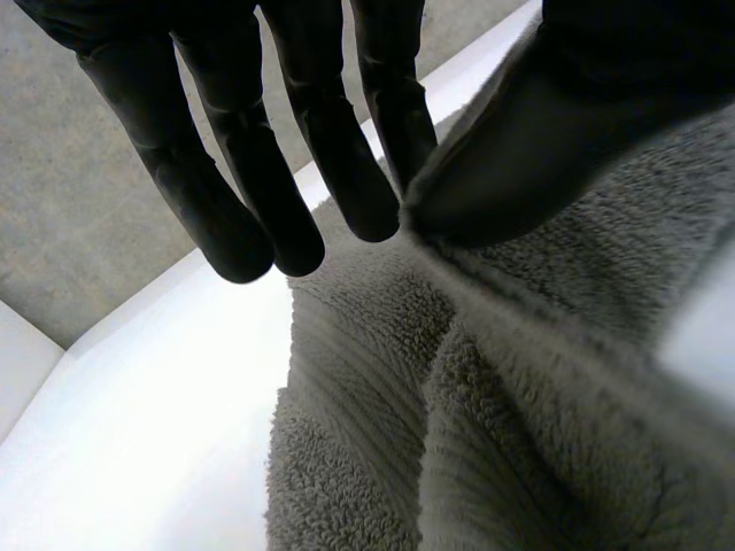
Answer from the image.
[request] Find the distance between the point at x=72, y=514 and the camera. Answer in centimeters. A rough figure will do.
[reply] 31cm
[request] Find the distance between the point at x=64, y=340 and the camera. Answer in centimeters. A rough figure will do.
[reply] 72cm
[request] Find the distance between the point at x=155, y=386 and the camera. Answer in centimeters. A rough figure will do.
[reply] 39cm
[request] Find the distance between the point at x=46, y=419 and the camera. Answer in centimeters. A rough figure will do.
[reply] 50cm
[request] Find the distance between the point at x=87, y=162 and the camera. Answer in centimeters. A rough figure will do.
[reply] 65cm
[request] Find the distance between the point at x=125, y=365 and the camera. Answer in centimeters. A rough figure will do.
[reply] 48cm
